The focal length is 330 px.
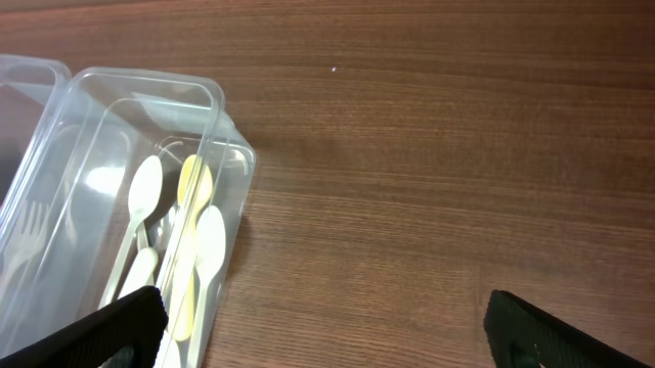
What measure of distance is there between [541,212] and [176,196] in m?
0.313

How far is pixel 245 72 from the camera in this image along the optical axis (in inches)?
13.68

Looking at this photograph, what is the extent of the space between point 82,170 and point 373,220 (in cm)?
24.7

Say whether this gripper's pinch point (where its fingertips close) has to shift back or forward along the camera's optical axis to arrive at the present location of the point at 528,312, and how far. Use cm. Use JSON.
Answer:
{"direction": "back", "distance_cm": 1.8}

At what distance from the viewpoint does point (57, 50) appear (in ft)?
1.325

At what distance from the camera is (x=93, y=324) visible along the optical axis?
0.069 meters

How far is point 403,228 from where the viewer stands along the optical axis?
27.5 centimetres

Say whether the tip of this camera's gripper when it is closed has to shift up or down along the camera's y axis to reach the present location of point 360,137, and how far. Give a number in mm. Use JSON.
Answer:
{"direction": "up", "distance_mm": 76}

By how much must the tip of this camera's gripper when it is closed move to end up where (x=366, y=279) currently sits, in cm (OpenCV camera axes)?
(3.4, 4.3, 17.3)

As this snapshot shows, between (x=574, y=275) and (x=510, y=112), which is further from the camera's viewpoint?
(x=510, y=112)

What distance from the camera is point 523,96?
0.292 meters

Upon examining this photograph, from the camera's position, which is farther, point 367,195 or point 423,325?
point 367,195

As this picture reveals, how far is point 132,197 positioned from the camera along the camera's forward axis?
30.7 cm

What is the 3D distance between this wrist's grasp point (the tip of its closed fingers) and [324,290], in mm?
183

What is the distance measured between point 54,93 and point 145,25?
186 mm

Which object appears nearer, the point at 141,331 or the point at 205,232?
the point at 141,331

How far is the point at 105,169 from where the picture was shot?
304 millimetres

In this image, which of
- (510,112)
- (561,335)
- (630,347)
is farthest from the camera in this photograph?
(510,112)

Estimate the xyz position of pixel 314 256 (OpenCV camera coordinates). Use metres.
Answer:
(-0.008, 0.062, 0.280)

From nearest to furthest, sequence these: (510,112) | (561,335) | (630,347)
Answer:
(561,335)
(630,347)
(510,112)

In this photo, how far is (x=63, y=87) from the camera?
0.251 metres

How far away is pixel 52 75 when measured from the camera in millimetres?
265

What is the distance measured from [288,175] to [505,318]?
238mm

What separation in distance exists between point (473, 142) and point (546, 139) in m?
0.058

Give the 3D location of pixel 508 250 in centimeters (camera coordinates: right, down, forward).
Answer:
(14.3, 5.3, 25.7)

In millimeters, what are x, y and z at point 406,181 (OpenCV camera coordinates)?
(71, -1, 286)

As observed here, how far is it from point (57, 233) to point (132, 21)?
0.872 feet
